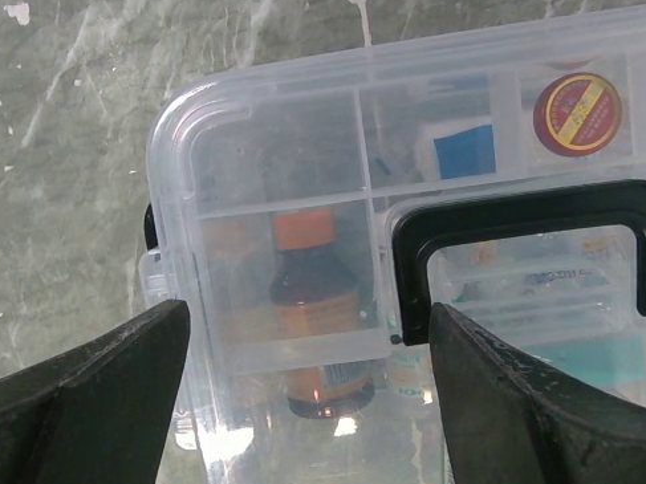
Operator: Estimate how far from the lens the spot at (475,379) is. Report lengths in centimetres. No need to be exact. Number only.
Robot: 11
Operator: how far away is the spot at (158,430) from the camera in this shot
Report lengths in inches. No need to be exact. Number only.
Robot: 5
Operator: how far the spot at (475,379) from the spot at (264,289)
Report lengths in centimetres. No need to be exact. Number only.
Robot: 7
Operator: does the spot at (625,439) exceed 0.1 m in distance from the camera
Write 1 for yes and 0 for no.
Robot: 0
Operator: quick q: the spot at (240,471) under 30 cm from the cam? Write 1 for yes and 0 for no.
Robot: 1
